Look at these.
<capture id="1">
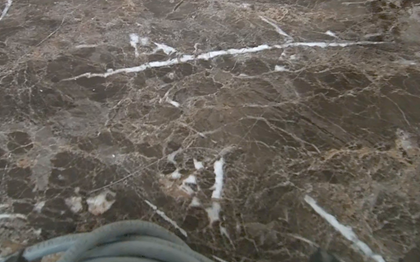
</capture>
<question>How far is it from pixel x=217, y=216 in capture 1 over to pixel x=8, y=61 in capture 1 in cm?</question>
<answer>approx. 19.5 cm</answer>
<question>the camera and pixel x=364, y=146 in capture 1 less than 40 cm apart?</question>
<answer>yes</answer>
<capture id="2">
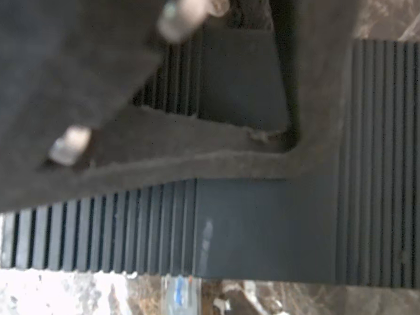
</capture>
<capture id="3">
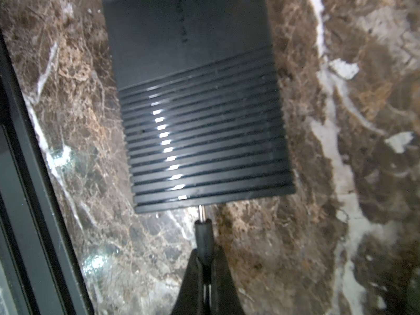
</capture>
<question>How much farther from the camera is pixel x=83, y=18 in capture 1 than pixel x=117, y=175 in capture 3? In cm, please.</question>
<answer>13.6 cm</answer>
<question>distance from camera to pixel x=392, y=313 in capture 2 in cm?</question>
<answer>approx. 11.4 cm</answer>
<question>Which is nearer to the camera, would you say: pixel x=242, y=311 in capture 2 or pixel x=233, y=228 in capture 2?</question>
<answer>pixel x=233, y=228 in capture 2</answer>
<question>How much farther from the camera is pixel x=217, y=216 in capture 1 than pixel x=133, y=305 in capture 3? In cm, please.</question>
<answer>6.2 cm</answer>
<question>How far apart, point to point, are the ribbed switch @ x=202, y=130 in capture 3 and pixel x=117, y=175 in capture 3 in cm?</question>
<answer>approx. 6.8 cm</answer>
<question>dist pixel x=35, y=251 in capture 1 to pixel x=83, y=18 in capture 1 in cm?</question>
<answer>approx. 19.0 cm</answer>
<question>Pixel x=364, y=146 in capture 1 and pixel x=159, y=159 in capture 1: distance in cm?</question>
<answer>approx. 13.9 cm</answer>
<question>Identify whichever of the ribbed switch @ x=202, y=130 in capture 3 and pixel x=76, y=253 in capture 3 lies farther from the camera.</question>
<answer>pixel x=76, y=253 in capture 3</answer>
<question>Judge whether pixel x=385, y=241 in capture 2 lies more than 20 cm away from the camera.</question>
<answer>no</answer>
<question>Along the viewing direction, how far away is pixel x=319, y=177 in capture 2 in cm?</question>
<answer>approx. 8.8 cm</answer>
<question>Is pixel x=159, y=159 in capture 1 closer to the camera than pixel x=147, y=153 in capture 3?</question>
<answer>no</answer>
